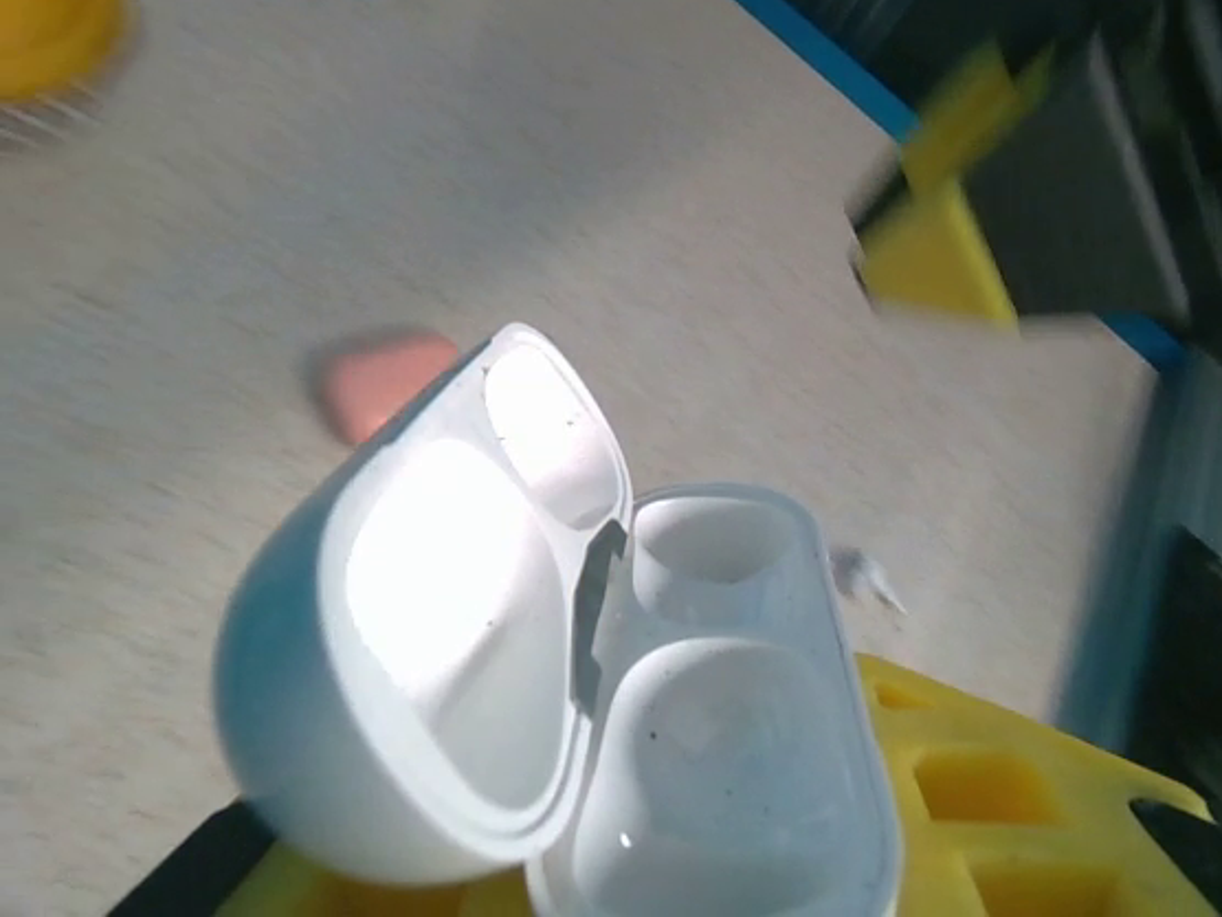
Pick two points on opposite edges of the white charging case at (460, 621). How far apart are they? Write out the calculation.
Actual size: about 4.6 cm
Opposite edges: (225, 621), (838, 621)
Size in the image = 838 - 225 = 613 px
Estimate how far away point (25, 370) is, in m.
0.31
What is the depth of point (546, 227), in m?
0.45
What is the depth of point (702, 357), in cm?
45.4
